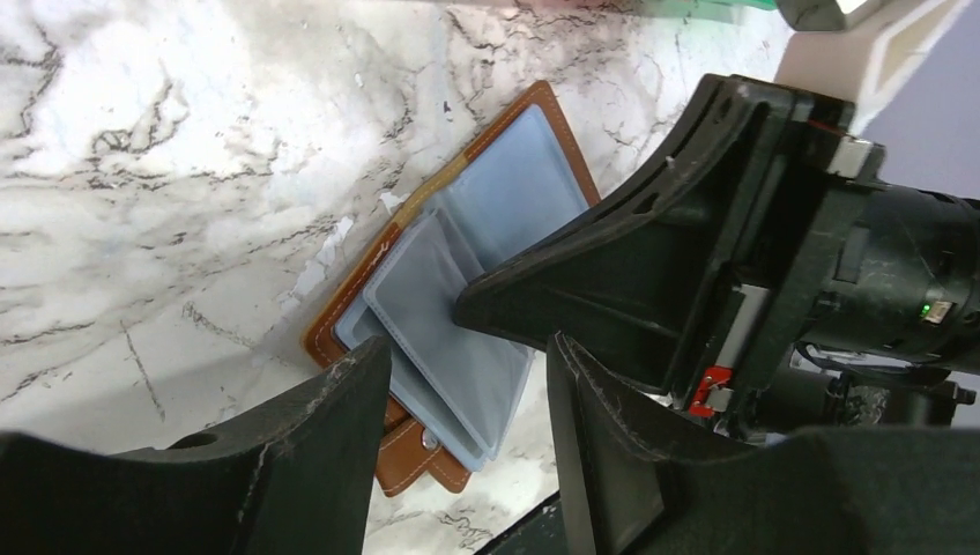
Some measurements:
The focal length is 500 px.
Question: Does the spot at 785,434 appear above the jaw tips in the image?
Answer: No.

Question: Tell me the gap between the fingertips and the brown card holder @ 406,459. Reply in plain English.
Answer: The Euclidean distance from the gripper fingertips to the brown card holder @ 406,459 is 74 millimetres.

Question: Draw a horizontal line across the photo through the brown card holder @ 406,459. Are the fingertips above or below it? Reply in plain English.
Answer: In the photo, the fingertips are above the brown card holder @ 406,459.

